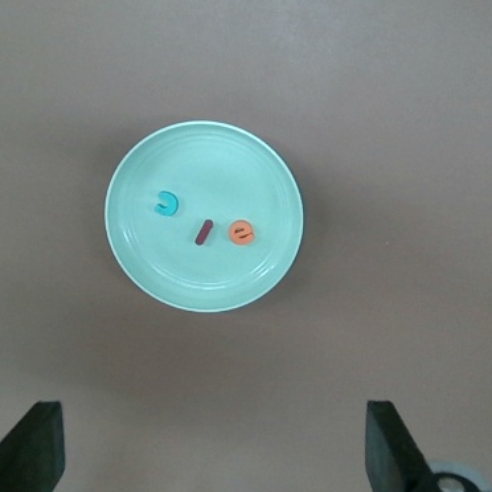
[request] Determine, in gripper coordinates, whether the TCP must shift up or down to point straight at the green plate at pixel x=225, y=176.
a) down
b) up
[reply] b)
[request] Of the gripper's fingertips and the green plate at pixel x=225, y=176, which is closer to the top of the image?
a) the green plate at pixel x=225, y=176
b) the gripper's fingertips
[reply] a)
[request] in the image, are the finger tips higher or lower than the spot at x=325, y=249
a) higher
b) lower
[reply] b)
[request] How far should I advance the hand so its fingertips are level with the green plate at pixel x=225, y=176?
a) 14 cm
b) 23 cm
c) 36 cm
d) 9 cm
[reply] c)
